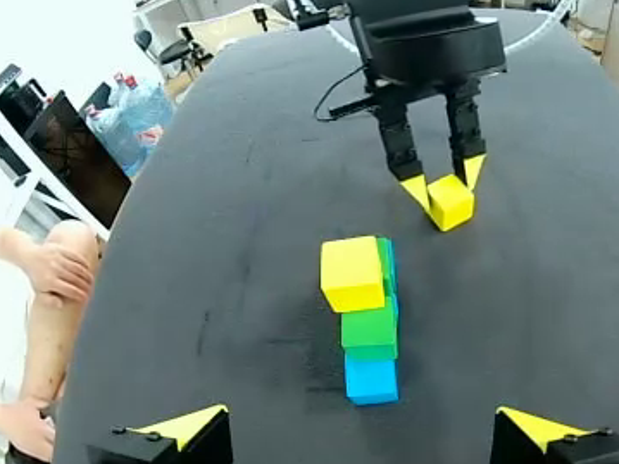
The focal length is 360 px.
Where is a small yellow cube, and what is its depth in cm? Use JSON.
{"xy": [452, 202], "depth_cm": 27.7}
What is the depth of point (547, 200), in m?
0.297
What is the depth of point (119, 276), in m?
0.339
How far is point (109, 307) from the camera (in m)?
0.322
